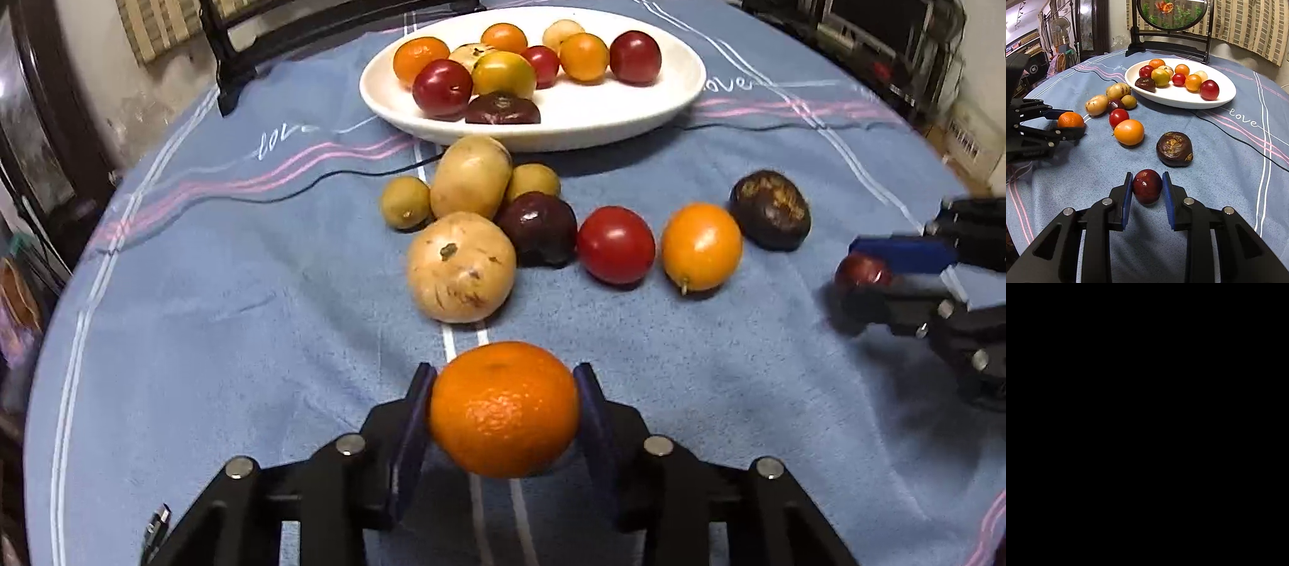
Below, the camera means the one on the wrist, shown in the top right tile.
How far is the orange fruit seen at (1129,132) from where the picture was taken? Roughly is fine. Say it as you would aloud. -> sixteen centimetres
Given the tomato seen at (1119,117) and the wrinkled dark fruit seen at (1174,149), return the one farther from the camera. -> the tomato
Checking: how far is the spot at (1245,206) from my camera right now? Roughly is fine. Say it as you would aloud. -> eleven centimetres
distance camera the dark red plum seen at (1147,186)
Roughly is fine. Say it as you would aloud. -> ten centimetres
Which of the spot at (1218,67) and the spot at (1177,252) is at the front, depth-wise? -> the spot at (1177,252)
Depth estimate for the spot at (1062,131), please. Roughly is fine. Say it as you would aloud. -> sixteen centimetres
Say the depth of the spot at (1137,144). Roughly is fine. Say it as you would aloud. -> eighteen centimetres
